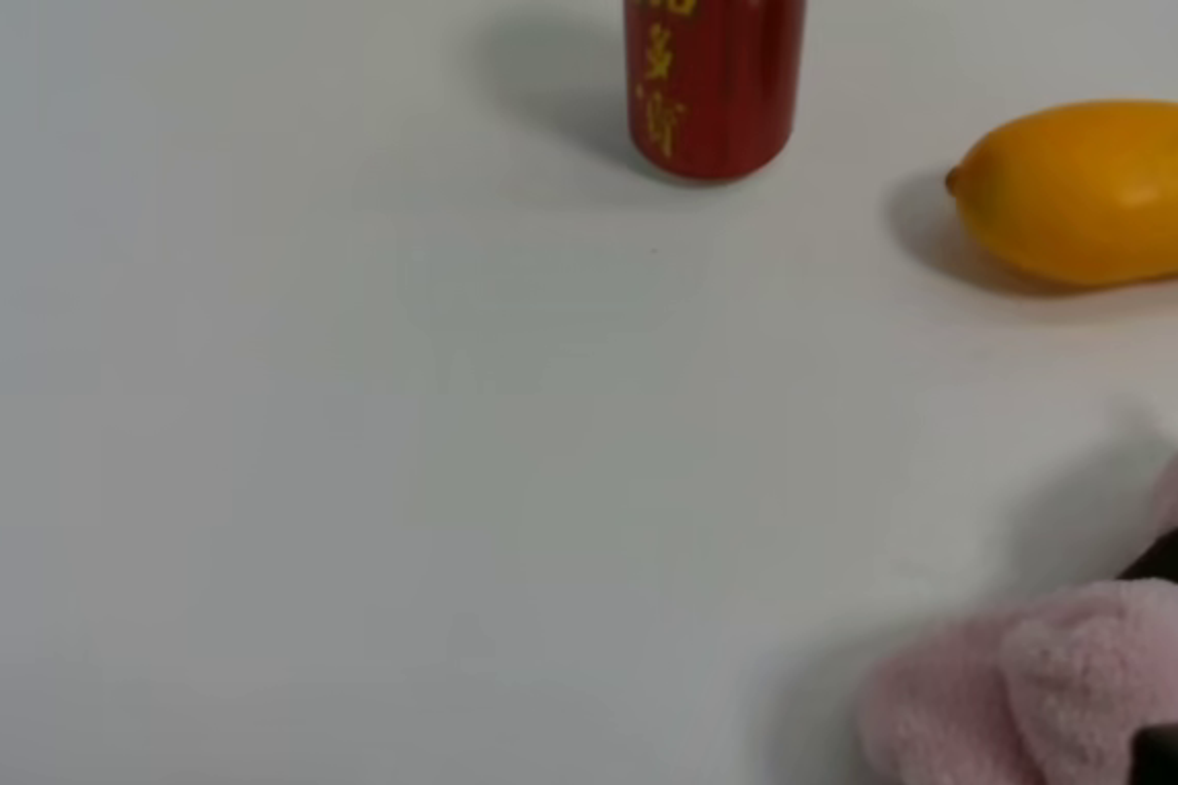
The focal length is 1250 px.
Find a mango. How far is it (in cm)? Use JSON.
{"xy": [1121, 190], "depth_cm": 38.3}
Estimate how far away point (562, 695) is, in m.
0.349
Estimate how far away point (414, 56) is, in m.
0.533
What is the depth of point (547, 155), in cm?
49.4
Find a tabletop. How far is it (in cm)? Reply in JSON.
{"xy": [379, 514], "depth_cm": 38.8}
